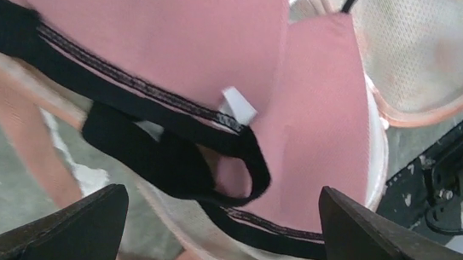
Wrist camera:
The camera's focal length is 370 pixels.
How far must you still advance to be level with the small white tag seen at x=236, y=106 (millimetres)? 38mm in the pointing direction.
